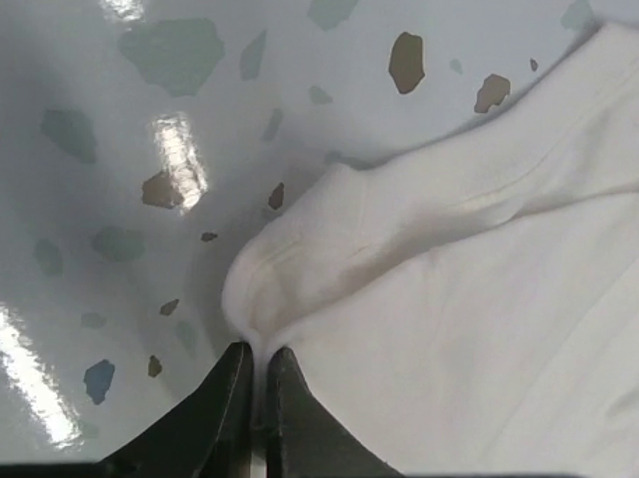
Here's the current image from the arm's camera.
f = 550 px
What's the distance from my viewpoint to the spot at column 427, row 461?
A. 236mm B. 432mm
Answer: A. 236mm
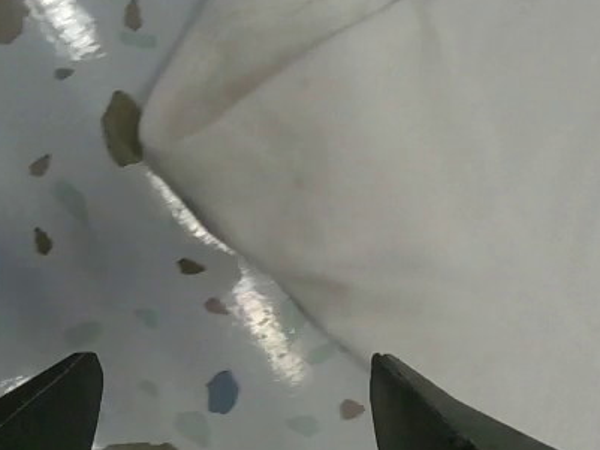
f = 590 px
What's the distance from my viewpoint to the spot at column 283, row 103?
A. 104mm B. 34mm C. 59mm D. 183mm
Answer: D. 183mm
